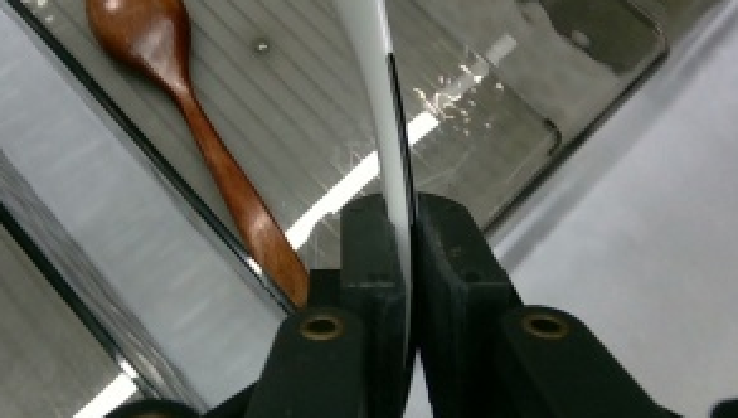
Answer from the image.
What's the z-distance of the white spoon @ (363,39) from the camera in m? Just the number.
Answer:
0.096
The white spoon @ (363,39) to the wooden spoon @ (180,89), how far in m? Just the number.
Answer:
0.161
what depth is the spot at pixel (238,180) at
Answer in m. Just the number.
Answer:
0.222
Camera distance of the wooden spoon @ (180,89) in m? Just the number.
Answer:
0.234
